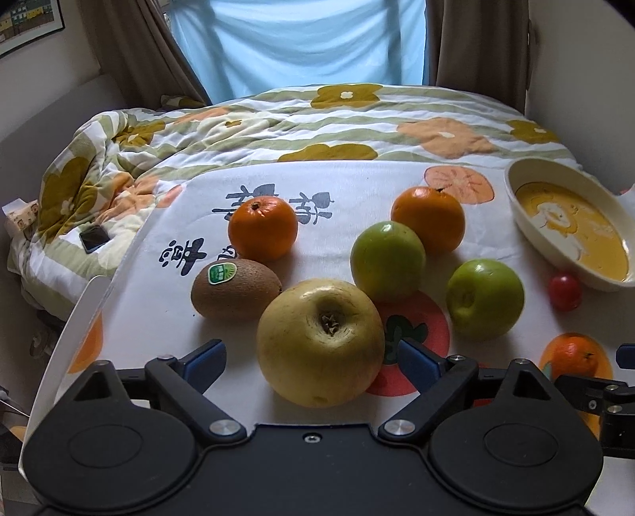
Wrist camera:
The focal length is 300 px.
width of the big yellow apple in scene (centimeters) = 6.5
Distance (the kiwi at [237, 291], the big yellow apple at [320, 334]) (centimeters) = 7.8
the big yellow apple distance from lens (centimeters) = 13.7
